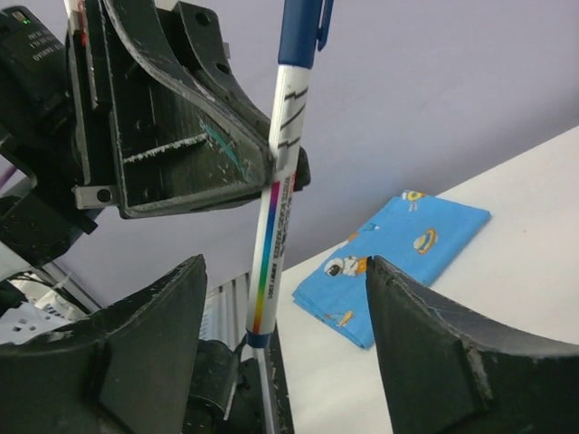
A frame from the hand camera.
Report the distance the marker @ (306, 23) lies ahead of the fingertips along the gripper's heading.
0.031 meters
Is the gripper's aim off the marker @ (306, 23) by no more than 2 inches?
No
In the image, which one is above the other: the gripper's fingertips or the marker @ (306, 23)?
The marker @ (306, 23)
